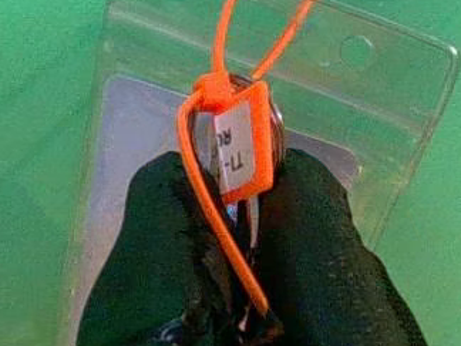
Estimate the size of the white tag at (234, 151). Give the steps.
Actual span ~ 1.2 cm
Endpoints: (231, 109), (238, 187)
Apparent span = sqrt((238 - 231)**2 + (187 - 109)**2) = 78 px
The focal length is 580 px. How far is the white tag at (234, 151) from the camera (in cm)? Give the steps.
Distance from the camera = focal length * actual span / apparent span = 580 * 1.2 / 78 = 8.9 cm
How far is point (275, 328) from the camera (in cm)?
6.5
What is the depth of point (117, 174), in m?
0.134
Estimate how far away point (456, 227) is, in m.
0.128
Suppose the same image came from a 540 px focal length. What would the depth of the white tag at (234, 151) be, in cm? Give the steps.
Distance from the camera = focal length * actual span / apparent span = 540 * 1.2 / 78 = 8.3 cm
